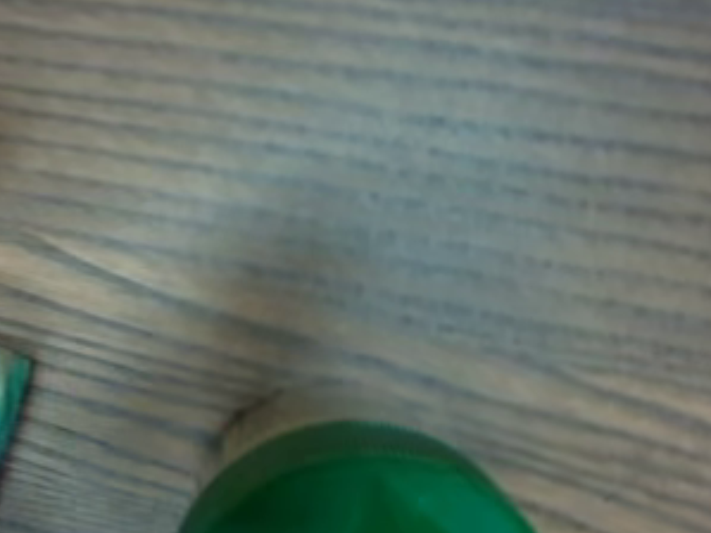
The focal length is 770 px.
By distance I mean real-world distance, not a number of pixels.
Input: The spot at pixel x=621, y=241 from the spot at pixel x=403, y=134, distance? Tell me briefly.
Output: approx 6.4 centimetres
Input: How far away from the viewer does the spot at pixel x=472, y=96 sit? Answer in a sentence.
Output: It's about 20.5 centimetres away.
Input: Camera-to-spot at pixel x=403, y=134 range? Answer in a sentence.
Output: It's about 20.3 centimetres away.
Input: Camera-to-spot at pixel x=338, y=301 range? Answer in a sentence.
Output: It's roughly 19.9 centimetres from the lens.
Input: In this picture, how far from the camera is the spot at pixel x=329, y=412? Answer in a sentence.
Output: I'd estimate 19.8 centimetres.
